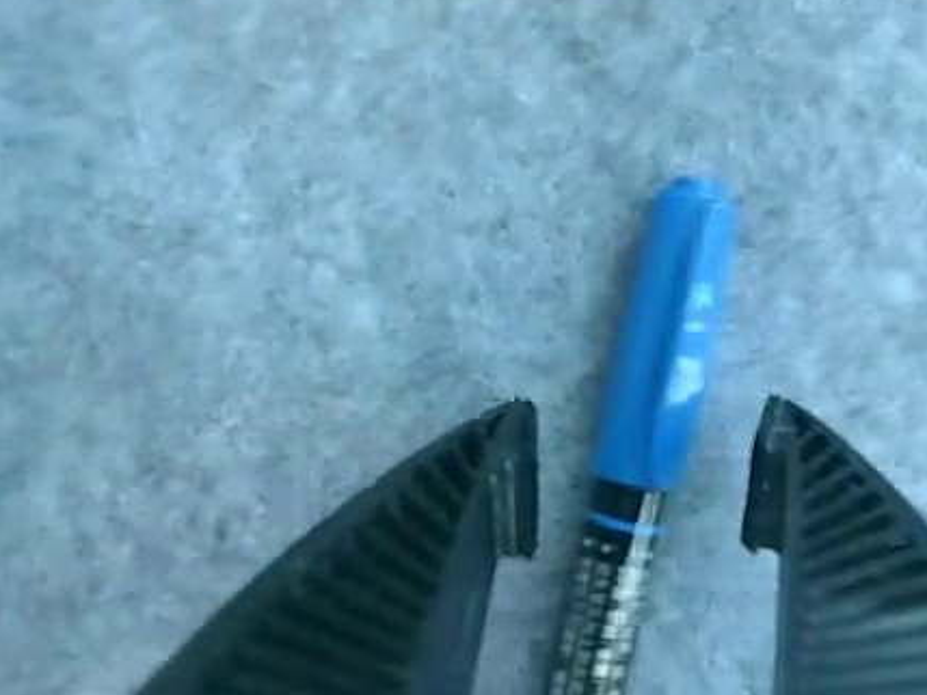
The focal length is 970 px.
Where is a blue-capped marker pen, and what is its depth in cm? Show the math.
Pixel: (657, 380)
Endpoints: (594, 466), (674, 483)
Size in pixels = √((674 − 594)² + (483 − 466)²) = 82 px
Actual size ≈ 1.1 cm
Distance from the camera = focal length × actual size / size in pixels = 970 × 1.1 / 82 = 13.0 cm
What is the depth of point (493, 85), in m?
0.140
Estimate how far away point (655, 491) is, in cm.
12.4
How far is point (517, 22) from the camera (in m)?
0.141
